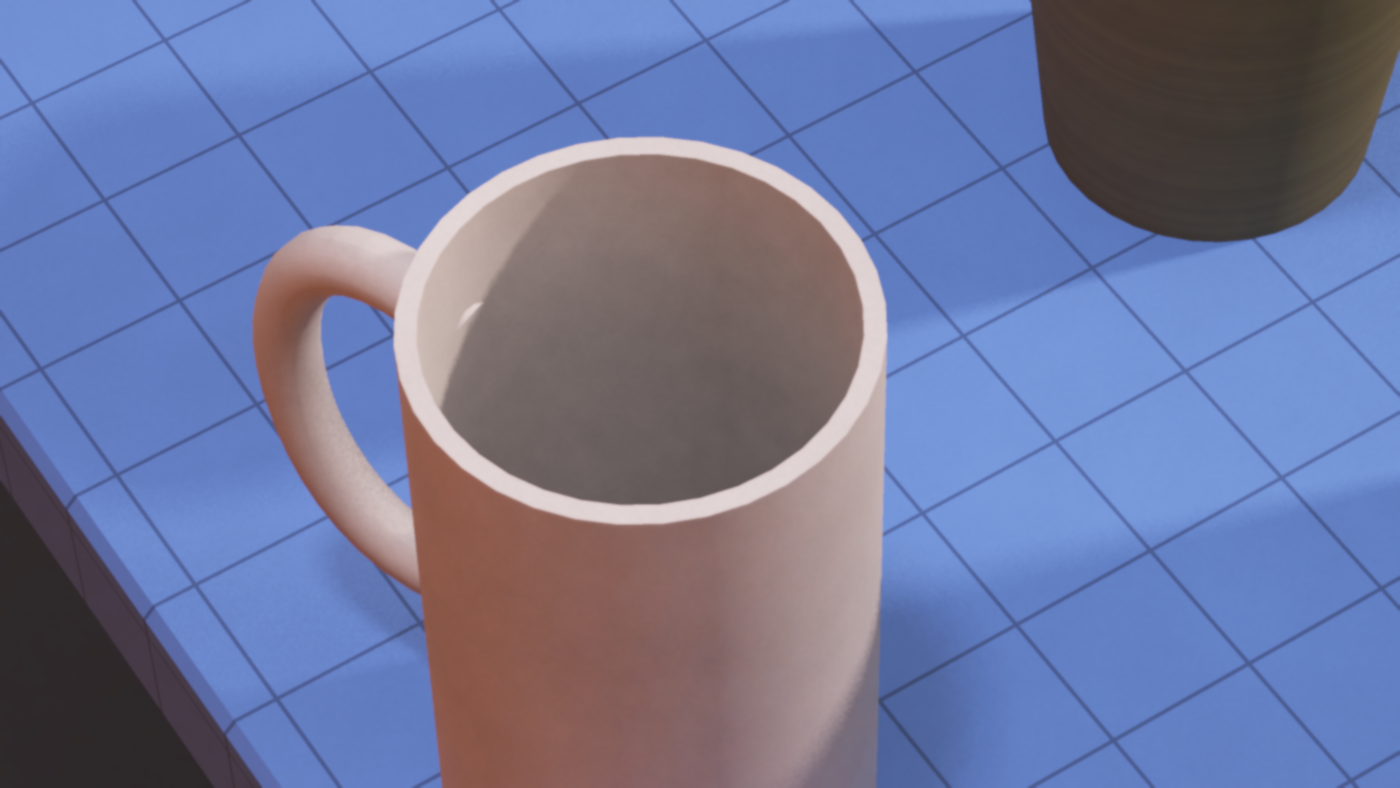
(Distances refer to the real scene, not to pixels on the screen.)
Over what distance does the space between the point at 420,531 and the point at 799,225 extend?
67 millimetres

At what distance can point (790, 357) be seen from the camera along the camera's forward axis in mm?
681

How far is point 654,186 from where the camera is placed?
2.177 ft

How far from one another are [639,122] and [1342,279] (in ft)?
0.397

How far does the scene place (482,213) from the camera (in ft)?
2.145

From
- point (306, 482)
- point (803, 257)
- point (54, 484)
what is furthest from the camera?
point (54, 484)

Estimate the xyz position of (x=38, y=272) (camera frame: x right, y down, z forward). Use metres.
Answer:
(-0.109, -0.020, 0.793)

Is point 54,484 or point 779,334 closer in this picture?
point 779,334

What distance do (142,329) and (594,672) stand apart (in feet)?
0.540

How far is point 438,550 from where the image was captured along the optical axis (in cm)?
65.2

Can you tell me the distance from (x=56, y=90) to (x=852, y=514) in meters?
0.226

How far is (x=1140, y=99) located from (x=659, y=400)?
0.109 m

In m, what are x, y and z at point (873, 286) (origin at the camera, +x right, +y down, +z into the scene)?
(0.023, -0.014, 0.643)

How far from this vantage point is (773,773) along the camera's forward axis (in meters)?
0.676

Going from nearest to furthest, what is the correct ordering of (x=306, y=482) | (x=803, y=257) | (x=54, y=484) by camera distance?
(x=803, y=257)
(x=306, y=482)
(x=54, y=484)

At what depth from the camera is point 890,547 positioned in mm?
756

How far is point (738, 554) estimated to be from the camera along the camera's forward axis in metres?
0.630

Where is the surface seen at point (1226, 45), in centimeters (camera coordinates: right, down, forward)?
(8.2, -5.4, 74.5)

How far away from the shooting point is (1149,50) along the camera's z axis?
75.1cm

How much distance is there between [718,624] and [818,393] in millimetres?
53

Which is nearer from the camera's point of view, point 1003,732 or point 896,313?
point 1003,732

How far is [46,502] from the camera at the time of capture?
2.551 ft
